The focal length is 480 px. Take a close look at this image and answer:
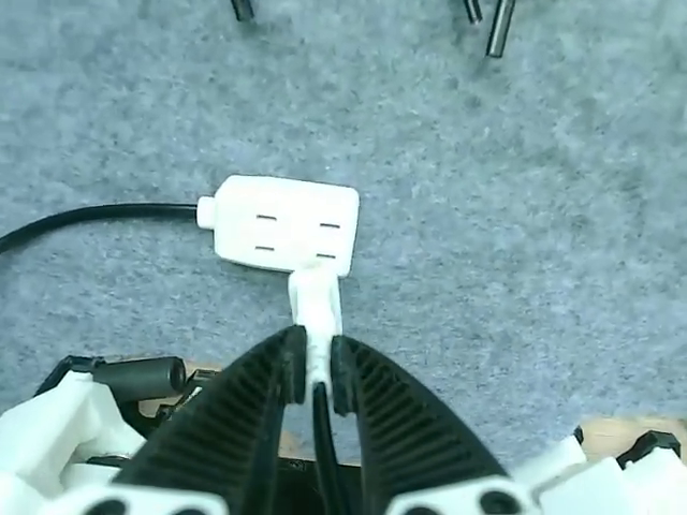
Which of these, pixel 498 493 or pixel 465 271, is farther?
pixel 465 271

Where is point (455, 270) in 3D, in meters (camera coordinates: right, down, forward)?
(0.041, 0.005, 0.196)

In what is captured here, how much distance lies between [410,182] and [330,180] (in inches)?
1.17

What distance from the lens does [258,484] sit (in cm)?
8.3

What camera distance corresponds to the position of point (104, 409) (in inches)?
7.57

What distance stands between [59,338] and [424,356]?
15.7 cm

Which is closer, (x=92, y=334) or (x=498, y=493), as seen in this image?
(x=498, y=493)

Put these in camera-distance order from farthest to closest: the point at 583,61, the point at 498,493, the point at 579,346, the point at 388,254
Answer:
1. the point at 579,346
2. the point at 388,254
3. the point at 583,61
4. the point at 498,493

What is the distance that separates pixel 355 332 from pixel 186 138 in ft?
0.34

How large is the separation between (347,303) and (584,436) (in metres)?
0.14

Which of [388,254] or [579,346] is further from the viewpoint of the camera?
[579,346]

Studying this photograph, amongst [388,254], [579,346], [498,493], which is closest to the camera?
[498,493]

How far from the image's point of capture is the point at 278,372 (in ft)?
0.36

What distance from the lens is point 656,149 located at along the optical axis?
6.89 inches

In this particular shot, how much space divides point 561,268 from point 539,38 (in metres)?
0.09

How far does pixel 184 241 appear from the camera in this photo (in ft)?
0.61

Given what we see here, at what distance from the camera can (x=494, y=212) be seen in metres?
0.18

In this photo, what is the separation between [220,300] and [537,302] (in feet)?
0.43

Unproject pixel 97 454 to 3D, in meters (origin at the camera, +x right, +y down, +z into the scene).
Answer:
(-0.101, 0.077, 0.190)

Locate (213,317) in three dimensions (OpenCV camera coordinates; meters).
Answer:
(-0.060, 0.025, 0.203)

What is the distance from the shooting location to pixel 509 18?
5.77 inches

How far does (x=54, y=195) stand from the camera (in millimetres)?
176

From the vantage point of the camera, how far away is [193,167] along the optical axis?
6.80 inches
